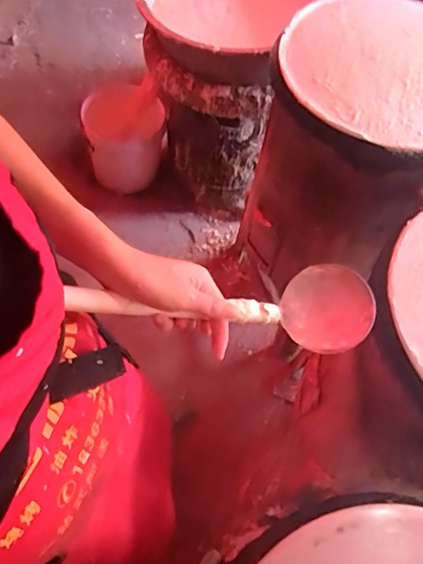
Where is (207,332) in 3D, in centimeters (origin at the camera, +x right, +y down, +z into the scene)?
(-0.4, 4.9, 48.7)

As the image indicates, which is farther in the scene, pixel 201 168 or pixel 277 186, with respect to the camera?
pixel 201 168

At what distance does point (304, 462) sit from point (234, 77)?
3.175 feet

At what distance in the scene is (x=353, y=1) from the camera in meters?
0.91

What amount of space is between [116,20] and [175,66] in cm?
112.3

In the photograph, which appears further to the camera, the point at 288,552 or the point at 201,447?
the point at 201,447

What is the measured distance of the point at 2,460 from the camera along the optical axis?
0.27m

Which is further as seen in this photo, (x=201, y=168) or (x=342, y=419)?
(x=201, y=168)

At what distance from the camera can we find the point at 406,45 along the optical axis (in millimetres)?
851

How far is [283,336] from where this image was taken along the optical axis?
1.43 meters

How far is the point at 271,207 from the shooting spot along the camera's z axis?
1.04 metres

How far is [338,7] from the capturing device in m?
0.89

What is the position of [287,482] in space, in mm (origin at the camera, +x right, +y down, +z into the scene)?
(191, 510, 1276)

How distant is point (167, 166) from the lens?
1.75m

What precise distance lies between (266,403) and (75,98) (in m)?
1.32

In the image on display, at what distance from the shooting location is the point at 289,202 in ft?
3.23

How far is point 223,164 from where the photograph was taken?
1419 millimetres

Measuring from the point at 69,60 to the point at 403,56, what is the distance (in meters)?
1.54

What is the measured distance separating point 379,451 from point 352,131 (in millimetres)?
487

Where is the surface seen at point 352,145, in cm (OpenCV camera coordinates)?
(21.9, -21.4, 77.4)

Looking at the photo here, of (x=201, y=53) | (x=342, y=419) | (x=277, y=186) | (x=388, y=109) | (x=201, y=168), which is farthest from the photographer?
(x=201, y=168)

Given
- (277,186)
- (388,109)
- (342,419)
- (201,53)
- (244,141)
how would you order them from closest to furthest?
(388,109) → (342,419) → (277,186) → (201,53) → (244,141)

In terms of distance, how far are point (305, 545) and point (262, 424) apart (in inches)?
35.39
